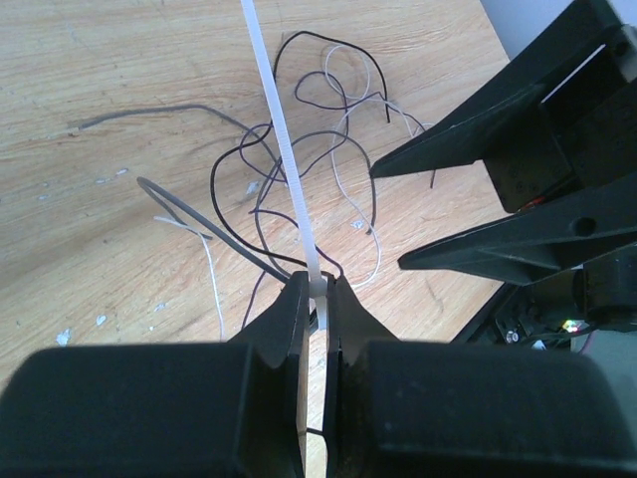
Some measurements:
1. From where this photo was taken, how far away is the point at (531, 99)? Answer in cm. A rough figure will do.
19
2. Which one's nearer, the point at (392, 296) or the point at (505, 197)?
point at (505, 197)
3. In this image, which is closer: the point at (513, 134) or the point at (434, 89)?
point at (513, 134)
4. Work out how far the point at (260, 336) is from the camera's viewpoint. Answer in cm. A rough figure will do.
9
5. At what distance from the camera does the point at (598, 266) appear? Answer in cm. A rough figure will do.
43
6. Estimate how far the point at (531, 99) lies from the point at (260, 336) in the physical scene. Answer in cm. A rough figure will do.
18
